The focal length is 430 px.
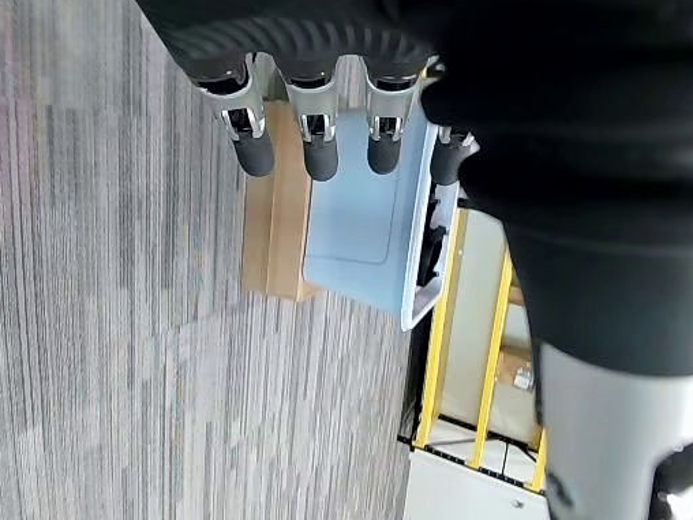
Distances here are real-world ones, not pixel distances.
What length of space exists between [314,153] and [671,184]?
0.144 meters

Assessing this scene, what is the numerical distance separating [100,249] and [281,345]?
1.994 ft

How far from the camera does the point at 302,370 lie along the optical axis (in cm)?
130.4

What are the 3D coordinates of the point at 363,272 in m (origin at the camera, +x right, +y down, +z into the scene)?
(0.034, 0.025, 0.853)

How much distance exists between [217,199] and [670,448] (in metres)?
0.856

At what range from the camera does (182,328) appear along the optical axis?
0.835 metres

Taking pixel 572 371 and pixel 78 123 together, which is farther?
pixel 78 123

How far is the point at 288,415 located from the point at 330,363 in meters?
0.253

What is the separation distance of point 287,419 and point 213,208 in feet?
2.408

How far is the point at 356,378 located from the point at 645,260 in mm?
1738

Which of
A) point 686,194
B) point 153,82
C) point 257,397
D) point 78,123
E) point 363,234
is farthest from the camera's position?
point 257,397

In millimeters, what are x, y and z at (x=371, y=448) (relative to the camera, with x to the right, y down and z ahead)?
(122, 918, 2081)

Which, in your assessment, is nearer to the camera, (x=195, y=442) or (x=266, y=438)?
(x=195, y=442)

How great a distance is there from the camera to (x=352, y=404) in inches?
68.22

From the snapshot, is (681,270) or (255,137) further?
(255,137)

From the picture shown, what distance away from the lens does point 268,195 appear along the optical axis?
2.925ft

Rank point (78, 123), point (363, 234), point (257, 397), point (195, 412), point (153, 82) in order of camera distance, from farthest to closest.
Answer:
point (257, 397), point (195, 412), point (363, 234), point (153, 82), point (78, 123)

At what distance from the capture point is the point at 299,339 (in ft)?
4.095

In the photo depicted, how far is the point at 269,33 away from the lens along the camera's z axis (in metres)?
0.085

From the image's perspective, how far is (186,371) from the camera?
871 millimetres

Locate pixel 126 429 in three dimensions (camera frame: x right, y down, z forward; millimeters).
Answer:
(-395, 303, 766)

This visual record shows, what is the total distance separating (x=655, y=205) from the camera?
1.94 inches

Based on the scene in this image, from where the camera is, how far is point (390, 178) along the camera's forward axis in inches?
31.49
